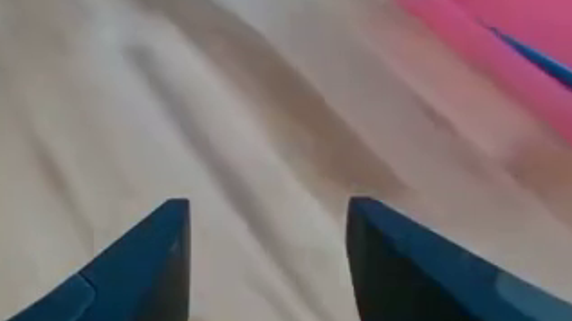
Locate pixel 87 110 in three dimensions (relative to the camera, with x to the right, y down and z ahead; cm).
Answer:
(-15.3, -3.8, 43.6)

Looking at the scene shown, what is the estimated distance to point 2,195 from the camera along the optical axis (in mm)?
431

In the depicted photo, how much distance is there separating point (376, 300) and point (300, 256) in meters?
0.259

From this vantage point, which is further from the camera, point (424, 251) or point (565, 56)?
point (565, 56)

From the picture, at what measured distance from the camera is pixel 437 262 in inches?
3.25

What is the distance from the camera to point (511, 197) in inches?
13.04

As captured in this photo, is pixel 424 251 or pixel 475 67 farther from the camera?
pixel 475 67

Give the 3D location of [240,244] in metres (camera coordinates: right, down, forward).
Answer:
(-0.029, 0.051, 0.364)

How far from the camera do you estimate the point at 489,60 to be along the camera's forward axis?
0.358 metres

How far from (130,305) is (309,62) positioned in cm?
34.2

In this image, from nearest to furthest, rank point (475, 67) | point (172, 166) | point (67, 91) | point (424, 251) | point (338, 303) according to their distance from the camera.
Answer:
1. point (424, 251)
2. point (338, 303)
3. point (475, 67)
4. point (172, 166)
5. point (67, 91)

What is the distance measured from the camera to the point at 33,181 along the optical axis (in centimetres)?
42.7

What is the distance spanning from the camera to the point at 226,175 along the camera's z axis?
1.258 feet

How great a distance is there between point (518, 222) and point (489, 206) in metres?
0.016

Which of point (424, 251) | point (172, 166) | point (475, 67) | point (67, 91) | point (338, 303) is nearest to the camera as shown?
point (424, 251)

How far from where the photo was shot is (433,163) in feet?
1.147

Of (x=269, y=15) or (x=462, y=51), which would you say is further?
(x=269, y=15)

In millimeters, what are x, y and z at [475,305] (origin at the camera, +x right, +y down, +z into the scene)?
(21, 16, 71)

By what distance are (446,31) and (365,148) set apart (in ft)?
0.294

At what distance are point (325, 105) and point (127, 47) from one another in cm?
17.2

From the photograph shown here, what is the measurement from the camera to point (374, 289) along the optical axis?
9.6 centimetres

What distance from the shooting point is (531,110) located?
13.57 inches

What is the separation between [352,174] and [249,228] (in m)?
0.071
